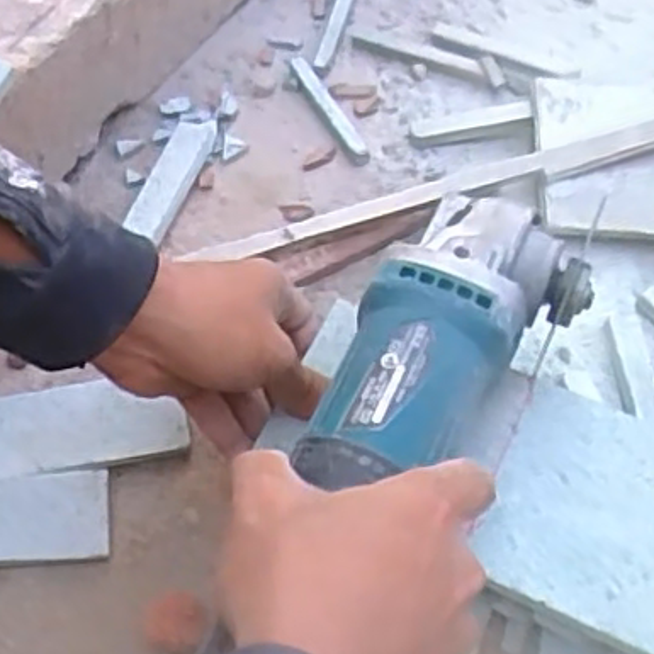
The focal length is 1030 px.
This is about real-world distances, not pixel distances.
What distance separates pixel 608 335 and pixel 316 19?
29.6 centimetres

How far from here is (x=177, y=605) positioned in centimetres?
47.0

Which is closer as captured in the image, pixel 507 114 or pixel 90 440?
pixel 90 440

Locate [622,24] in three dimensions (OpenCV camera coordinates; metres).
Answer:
(0.199, -0.206, 0.708)

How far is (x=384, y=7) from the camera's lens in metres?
0.712

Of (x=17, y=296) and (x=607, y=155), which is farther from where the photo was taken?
(x=607, y=155)

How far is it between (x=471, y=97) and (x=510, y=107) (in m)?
0.033

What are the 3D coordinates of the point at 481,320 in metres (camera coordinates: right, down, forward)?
(0.061, -0.003, 0.420)

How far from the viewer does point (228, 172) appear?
622 millimetres

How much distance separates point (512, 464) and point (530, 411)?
0.028 m

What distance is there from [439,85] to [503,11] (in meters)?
0.096

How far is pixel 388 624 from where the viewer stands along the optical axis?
321mm

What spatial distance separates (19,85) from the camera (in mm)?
527

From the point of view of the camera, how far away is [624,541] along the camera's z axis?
453 millimetres

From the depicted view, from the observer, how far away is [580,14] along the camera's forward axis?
714 millimetres

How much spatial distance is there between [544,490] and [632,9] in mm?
405

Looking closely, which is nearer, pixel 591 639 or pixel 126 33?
pixel 591 639

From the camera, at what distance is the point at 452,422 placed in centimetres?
40.7

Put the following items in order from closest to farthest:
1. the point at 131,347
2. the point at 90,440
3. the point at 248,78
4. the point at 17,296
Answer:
the point at 17,296, the point at 131,347, the point at 90,440, the point at 248,78

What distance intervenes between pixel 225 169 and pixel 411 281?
0.754 feet

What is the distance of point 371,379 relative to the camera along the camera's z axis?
0.405m

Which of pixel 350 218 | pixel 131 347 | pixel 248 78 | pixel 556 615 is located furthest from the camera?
pixel 248 78

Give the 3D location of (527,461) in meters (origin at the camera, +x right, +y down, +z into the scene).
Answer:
(0.087, 0.058, 0.469)
